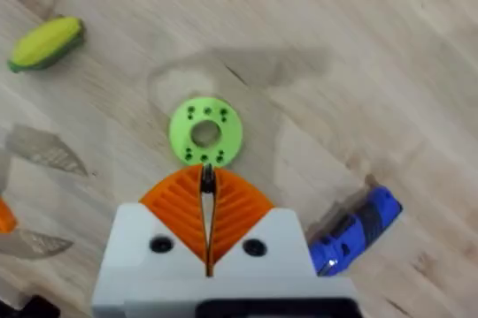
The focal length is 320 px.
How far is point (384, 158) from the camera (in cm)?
42.1
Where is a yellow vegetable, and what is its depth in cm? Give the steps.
Position in the image: (45, 44)
Opposite edges: (9, 68), (82, 20)
Span in the image = √((82 − 9)² + (68 − 20)²) = 87 px
Physical span ≈ 9.3 cm
Distance = focal length × physical span / span in the image = 320 × 9.3 / 87 = 34.2 cm
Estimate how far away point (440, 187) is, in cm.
43.6
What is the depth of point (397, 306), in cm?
49.9
